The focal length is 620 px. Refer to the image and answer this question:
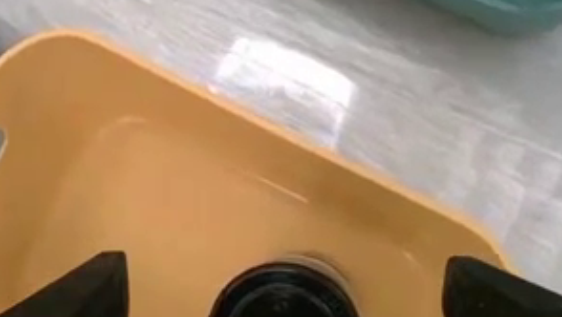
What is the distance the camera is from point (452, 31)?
284 mm

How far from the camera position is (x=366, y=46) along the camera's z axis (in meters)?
0.288

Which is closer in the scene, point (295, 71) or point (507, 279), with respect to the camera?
point (507, 279)

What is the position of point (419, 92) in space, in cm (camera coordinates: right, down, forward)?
(6.1, -2.9, 28.3)

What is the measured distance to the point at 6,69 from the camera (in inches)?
8.72

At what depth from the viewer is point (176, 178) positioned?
0.285 m

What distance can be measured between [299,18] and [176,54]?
0.200ft

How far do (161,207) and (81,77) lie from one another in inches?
2.85

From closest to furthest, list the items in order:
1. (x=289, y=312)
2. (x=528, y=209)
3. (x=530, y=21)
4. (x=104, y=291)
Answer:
(x=104, y=291), (x=289, y=312), (x=530, y=21), (x=528, y=209)

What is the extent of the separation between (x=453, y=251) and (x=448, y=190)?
0.054 m

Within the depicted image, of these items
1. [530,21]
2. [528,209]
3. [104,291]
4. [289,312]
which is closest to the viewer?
[104,291]

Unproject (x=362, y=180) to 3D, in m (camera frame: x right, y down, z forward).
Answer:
(0.026, 0.007, 0.204)

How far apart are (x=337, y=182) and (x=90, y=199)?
128 mm

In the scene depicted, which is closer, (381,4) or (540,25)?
(540,25)

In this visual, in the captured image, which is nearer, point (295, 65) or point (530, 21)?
point (530, 21)

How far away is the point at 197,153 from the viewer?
0.933 ft

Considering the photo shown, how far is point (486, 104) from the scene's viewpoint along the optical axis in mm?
279

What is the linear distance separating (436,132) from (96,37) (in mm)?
152

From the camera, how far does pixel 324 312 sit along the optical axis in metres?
0.168

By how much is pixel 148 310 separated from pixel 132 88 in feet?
0.336

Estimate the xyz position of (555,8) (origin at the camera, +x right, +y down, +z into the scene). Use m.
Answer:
(0.087, -0.048, 0.204)

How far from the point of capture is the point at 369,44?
288 millimetres

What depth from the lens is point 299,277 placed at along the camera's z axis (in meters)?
0.171
